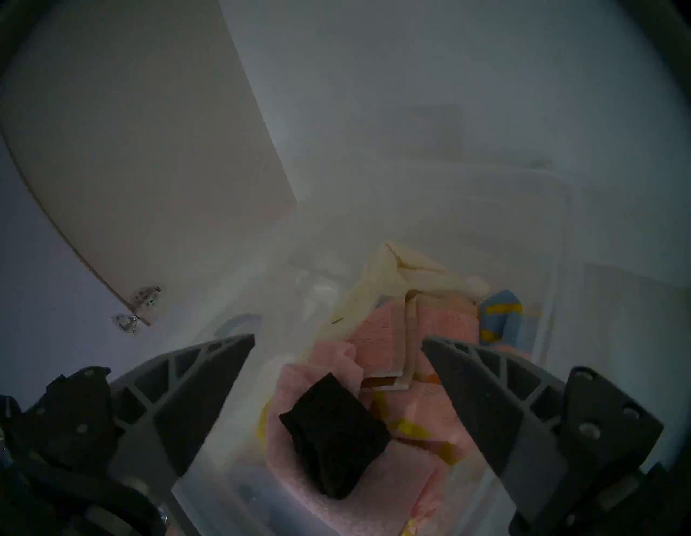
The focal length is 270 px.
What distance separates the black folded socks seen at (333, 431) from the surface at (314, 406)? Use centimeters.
about 3.0 centimeters
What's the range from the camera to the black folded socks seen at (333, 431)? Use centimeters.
about 22.5 centimeters
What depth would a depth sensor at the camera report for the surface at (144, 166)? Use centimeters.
about 46.5 centimeters
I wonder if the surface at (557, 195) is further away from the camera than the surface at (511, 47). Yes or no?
yes
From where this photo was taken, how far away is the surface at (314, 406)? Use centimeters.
about 24.4 centimeters
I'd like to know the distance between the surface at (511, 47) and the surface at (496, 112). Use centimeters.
about 9.9 centimeters
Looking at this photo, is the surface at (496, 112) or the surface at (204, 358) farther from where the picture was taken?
the surface at (496, 112)
